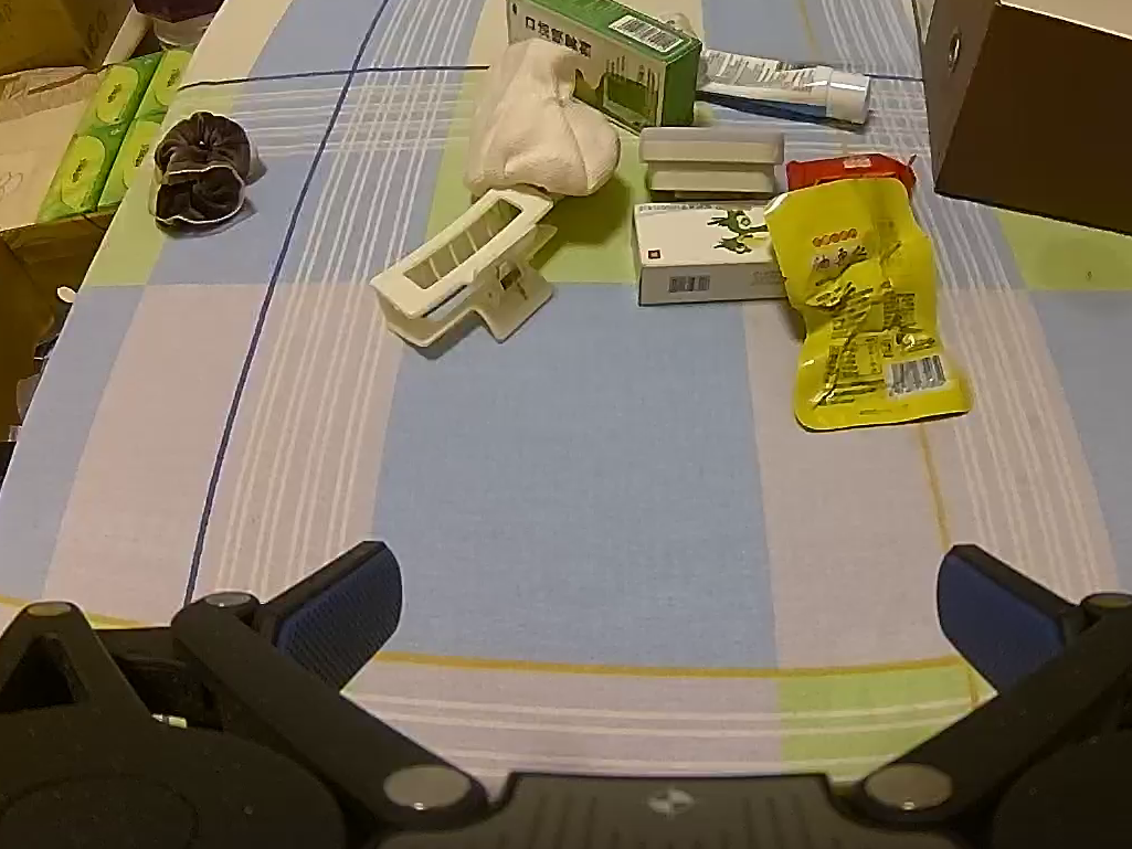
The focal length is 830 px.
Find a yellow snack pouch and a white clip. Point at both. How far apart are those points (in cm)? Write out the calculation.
Yellow snack pouch: at (848, 244), depth ≈ 33.9 cm
White clip: at (474, 264), depth ≈ 33.2 cm
Difference in the image plane ≈ 15.6 cm
Depth difference = 33.9 − 33.2 = 0.7 cm
Straight-line distance = √(difference in the image plane² + depth difference²) = √(15.6² + 0.7²) = 15.6 cm
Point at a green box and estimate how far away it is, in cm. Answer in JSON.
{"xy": [639, 80], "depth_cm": 40.9}
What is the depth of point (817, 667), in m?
0.275
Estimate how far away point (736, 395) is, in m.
0.342
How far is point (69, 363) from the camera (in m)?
0.326
